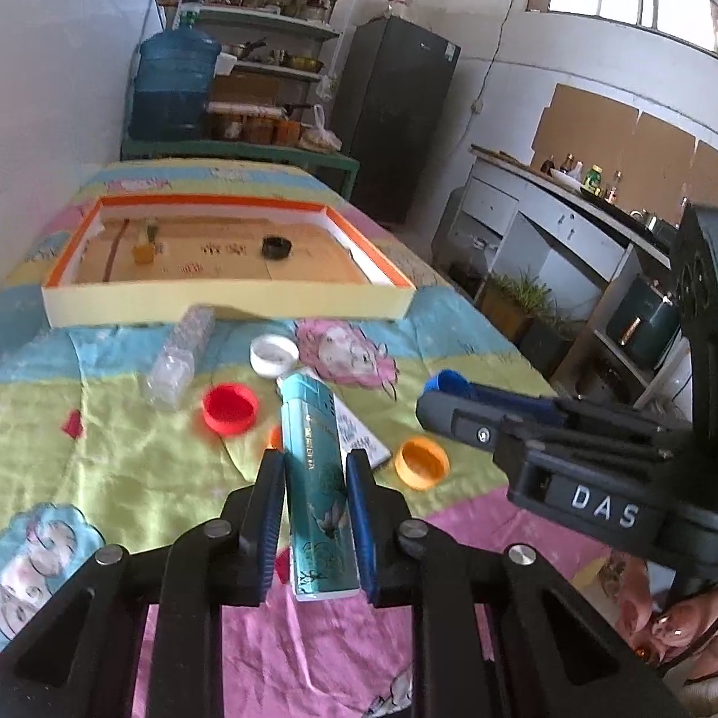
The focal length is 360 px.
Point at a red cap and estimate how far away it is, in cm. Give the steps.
Location: (228, 405)
Endpoints: (202, 410), (257, 410)
Apparent size = 257 − 202 = 55 px
True size ≈ 3.1 cm
Depth = focal length × true size ÷ apparent size = 360 × 3.1 ÷ 55 = 20.3 cm
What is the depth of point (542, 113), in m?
1.328
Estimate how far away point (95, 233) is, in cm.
32.1
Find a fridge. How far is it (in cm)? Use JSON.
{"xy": [394, 84], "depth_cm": 162.5}
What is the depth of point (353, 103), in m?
1.735
